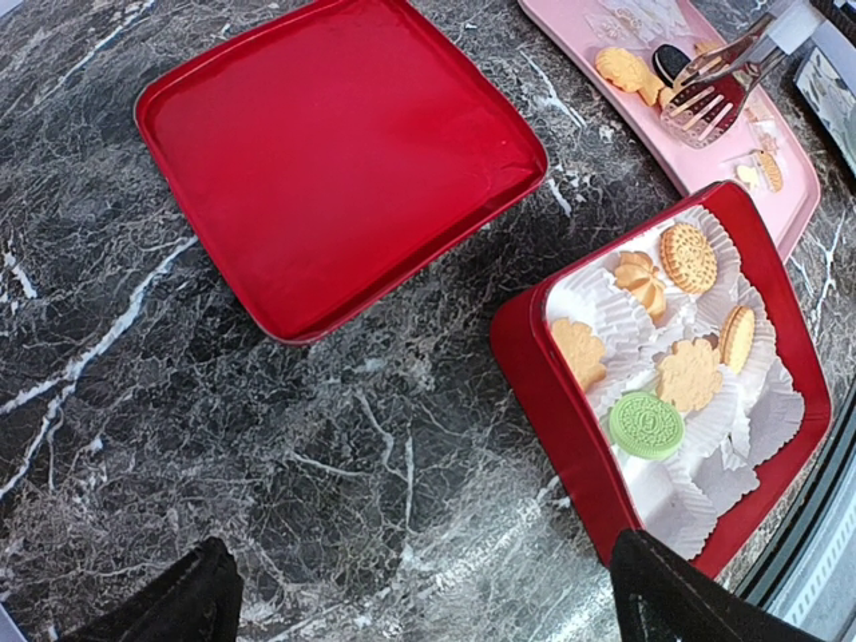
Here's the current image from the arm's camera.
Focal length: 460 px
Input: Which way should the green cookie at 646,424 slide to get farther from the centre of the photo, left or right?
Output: right
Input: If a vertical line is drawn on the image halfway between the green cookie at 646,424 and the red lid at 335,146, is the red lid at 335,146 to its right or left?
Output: left
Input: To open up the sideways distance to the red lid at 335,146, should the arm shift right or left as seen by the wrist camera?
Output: right
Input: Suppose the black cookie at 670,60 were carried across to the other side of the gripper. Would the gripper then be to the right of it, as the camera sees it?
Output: yes
